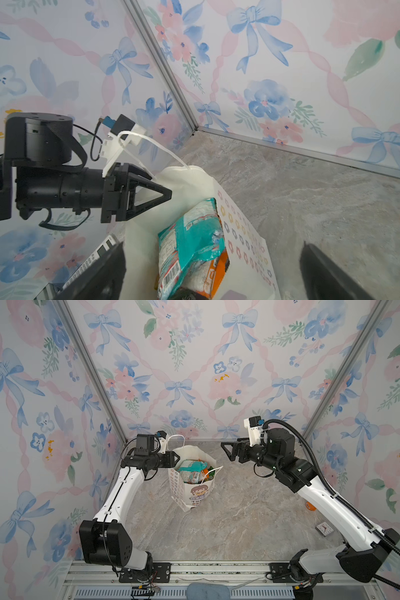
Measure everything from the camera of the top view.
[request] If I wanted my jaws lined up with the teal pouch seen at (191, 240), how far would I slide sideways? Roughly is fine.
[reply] left 4 cm
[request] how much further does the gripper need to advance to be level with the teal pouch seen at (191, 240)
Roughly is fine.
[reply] 15 cm
